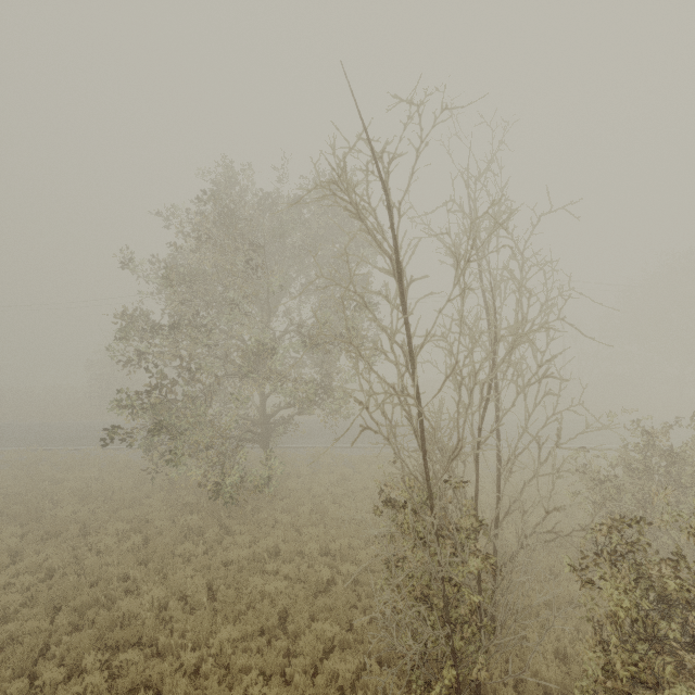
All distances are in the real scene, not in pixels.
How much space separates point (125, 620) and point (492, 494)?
1338 centimetres

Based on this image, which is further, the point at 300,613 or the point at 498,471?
the point at 300,613

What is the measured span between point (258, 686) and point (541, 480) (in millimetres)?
14981

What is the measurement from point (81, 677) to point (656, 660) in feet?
33.7

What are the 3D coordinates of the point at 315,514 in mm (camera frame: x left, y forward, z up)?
(1299, 14094, -6761)

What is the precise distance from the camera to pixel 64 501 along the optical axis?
46.8 ft

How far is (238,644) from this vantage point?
788 cm

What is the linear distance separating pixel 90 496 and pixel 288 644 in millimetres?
11669

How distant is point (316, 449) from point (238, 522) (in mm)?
8687

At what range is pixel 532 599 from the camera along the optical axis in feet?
28.0

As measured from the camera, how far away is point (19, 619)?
8.80 m

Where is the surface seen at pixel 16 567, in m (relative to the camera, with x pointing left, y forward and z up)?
(9.87, 10.38, -6.57)

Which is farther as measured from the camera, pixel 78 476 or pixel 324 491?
pixel 78 476

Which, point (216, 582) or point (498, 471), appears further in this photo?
point (216, 582)

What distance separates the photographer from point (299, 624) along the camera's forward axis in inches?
332

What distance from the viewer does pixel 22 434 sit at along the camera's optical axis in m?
25.2

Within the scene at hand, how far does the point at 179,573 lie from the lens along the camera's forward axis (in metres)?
10.2

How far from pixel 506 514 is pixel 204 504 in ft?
37.5

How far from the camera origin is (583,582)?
496 cm

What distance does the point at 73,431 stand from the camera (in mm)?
25875

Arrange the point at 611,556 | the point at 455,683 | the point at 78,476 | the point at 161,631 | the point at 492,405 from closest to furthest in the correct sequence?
the point at 611,556, the point at 455,683, the point at 161,631, the point at 78,476, the point at 492,405

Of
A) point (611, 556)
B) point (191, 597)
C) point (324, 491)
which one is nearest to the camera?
point (611, 556)
